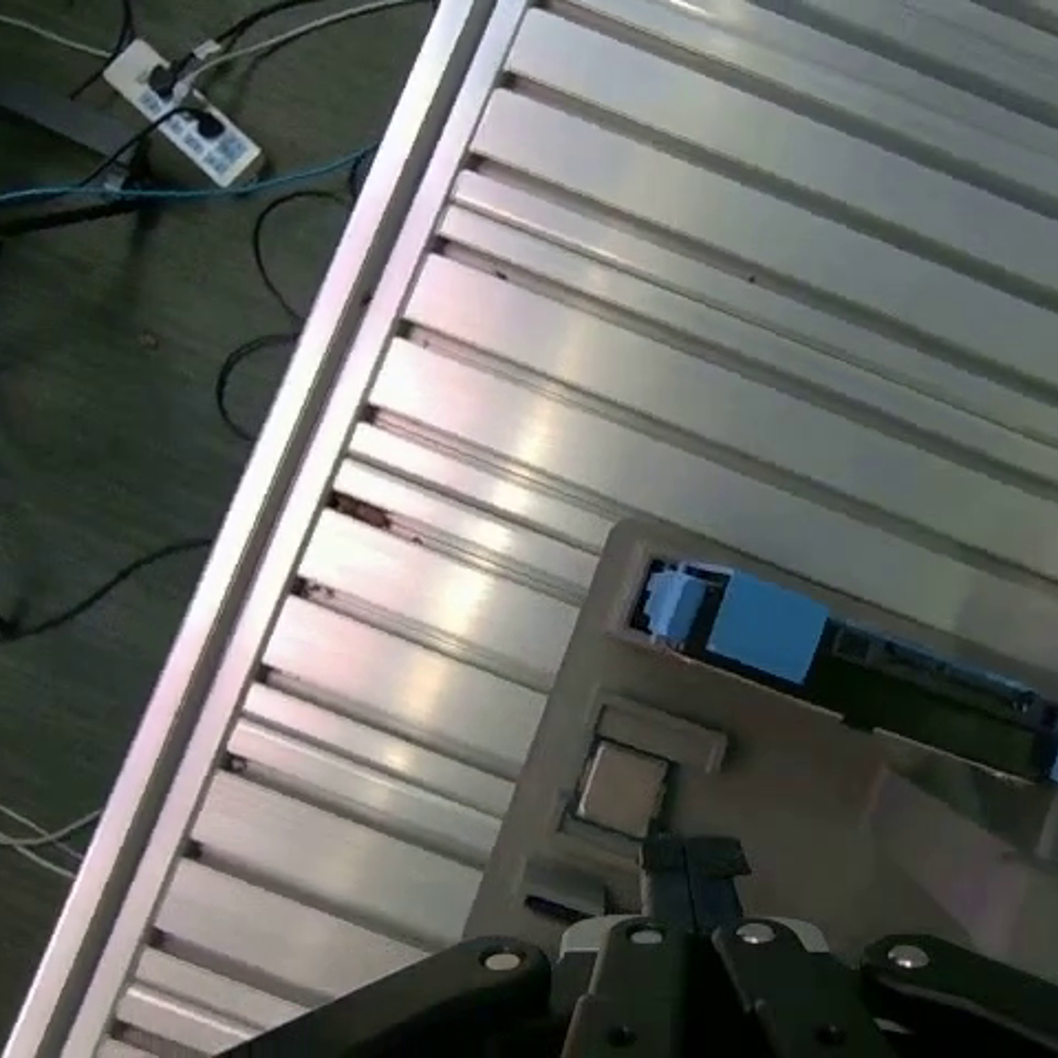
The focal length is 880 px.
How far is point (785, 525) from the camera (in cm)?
38.0
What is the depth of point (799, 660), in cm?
21.8
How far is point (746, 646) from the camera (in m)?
0.22
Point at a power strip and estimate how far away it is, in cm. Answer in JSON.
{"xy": [225, 155], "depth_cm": 120.3}
